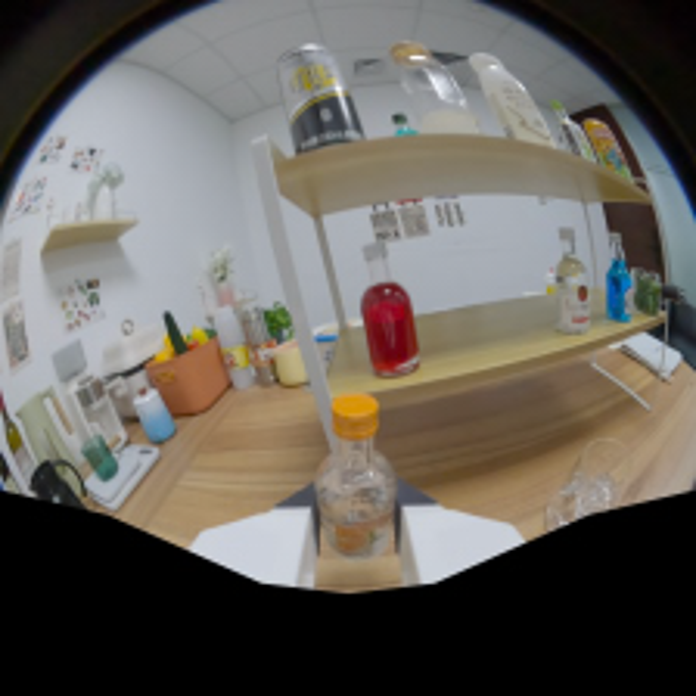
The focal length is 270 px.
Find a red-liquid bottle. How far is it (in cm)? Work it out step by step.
Position in the image: (389, 330)
Edge pixels: (375, 244), (397, 372)
Size in the image = √((397 − 375)² + (372 − 244)²) = 130 px
Actual size ≈ 9.5 cm
Depth = focal length × actual size ÷ size in the image = 270 × 9.5 ÷ 130 = 19.7 cm
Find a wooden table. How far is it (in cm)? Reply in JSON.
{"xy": [250, 452], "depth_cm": 40.8}
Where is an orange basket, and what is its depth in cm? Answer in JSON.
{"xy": [191, 377], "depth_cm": 54.9}
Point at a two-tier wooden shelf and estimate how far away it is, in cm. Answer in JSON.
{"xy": [467, 355], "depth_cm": 20.7}
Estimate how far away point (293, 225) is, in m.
1.86
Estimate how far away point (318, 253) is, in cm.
192.0
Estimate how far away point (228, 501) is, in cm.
29.9
